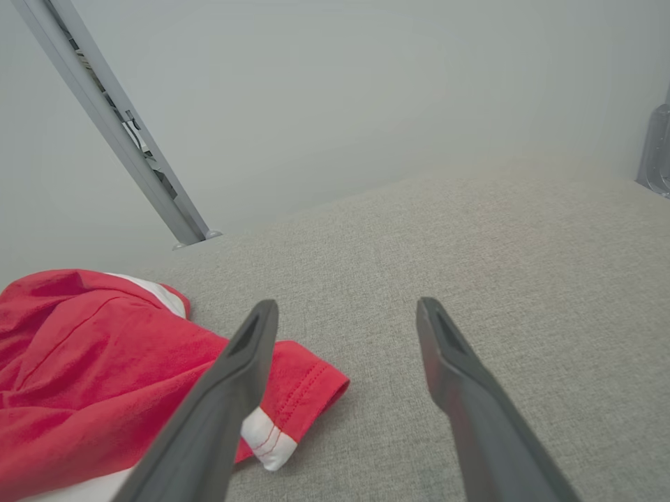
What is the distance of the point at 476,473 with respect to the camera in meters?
0.066

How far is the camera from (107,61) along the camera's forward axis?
535 mm

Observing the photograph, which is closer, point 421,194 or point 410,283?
point 410,283

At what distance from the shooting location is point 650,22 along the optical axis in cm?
52.9

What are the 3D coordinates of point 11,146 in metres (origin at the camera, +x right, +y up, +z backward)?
(-0.560, 0.181, -0.587)

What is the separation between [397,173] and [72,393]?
589 mm

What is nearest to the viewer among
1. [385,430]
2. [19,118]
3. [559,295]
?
[385,430]

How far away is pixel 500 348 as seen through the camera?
0.186m

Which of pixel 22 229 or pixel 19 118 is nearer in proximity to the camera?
pixel 19 118

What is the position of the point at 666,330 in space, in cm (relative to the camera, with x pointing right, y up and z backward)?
(16.4, -3.9, -16.2)

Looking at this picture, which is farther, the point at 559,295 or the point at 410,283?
the point at 410,283

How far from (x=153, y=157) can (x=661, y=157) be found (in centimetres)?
99.3

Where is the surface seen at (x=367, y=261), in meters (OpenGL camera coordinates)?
(0.027, -0.009, -0.290)

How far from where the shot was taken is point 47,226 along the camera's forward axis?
0.685 metres

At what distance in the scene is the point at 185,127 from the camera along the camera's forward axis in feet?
1.988

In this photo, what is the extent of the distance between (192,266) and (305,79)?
0.373 metres

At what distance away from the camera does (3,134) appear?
57.3 centimetres

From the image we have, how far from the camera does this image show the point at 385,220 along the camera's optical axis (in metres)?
0.339

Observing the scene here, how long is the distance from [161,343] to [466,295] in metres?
0.196

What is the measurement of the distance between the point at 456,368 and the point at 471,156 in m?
0.655

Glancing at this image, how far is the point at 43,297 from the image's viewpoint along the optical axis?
10.84 inches

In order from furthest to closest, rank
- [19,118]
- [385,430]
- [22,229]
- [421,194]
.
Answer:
1. [22,229]
2. [19,118]
3. [421,194]
4. [385,430]

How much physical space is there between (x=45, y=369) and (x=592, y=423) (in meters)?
0.312
